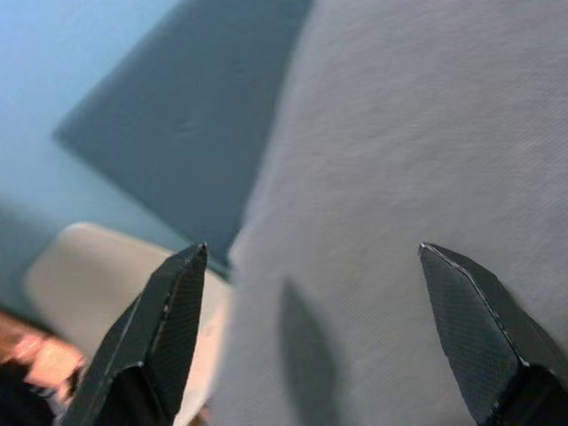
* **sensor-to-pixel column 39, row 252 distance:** 87.6 centimetres
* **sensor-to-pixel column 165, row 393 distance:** 7.4 centimetres
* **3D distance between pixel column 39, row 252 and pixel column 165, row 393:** 98.9 centimetres
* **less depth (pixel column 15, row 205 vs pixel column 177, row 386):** pixel column 177, row 386
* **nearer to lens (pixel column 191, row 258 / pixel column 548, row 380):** pixel column 548, row 380
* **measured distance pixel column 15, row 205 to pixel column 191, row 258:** 96.4 centimetres
